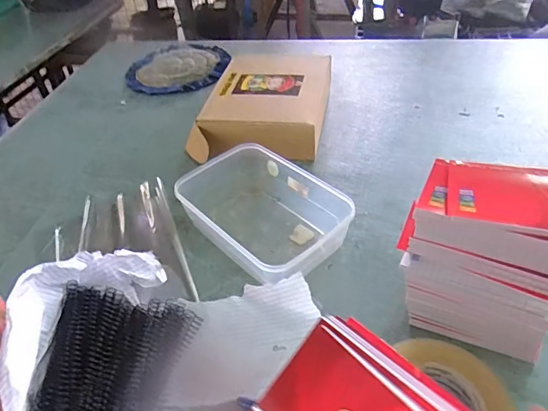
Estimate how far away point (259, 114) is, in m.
0.789
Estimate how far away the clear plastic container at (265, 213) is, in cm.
60.5
